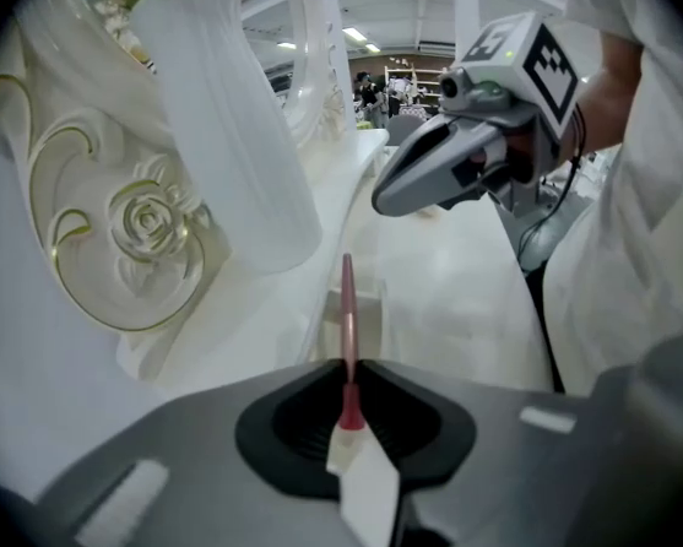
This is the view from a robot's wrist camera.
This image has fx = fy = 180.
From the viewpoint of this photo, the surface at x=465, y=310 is 8.4 inches away.
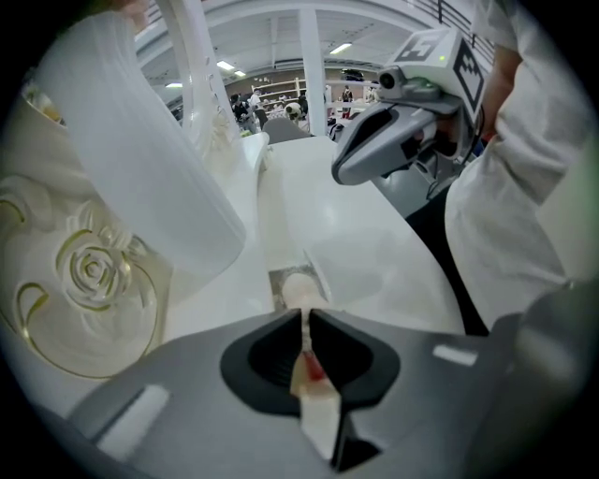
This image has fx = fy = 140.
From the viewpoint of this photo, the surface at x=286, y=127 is 42.7 inches away.
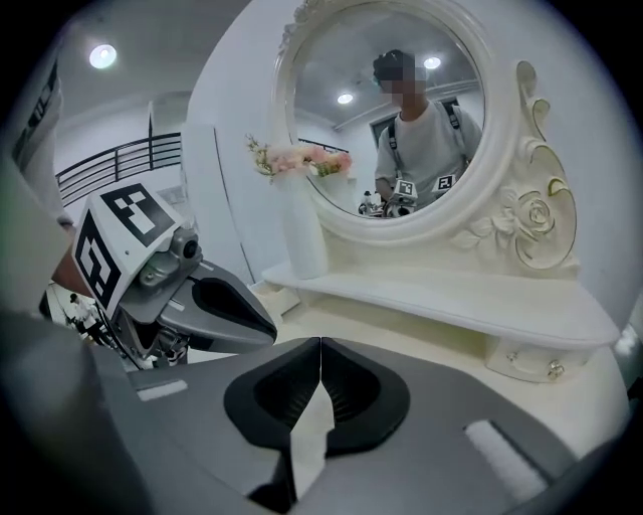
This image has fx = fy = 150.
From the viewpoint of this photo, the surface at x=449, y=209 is 7.3 inches away.
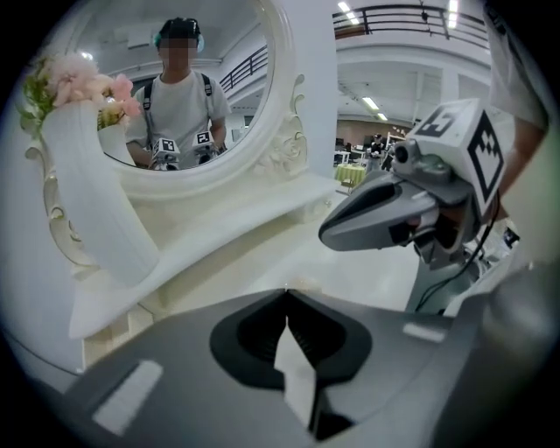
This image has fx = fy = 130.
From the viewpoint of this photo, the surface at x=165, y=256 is 6.5 inches away.
